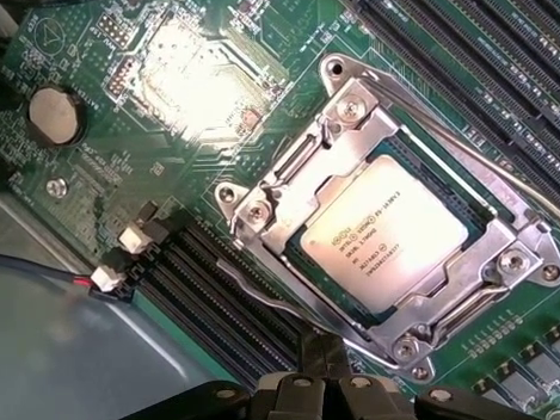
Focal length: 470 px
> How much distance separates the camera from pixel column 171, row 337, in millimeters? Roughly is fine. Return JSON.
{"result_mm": 186}
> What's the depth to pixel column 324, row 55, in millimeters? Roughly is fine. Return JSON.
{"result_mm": 148}
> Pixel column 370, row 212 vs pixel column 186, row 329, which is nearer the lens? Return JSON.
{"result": "pixel column 370, row 212"}
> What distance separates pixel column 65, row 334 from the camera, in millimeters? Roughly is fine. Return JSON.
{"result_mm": 164}
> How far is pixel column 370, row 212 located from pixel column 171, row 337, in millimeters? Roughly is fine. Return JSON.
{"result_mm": 95}
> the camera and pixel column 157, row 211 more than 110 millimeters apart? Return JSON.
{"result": true}
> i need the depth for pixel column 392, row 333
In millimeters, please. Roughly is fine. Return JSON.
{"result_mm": 158}
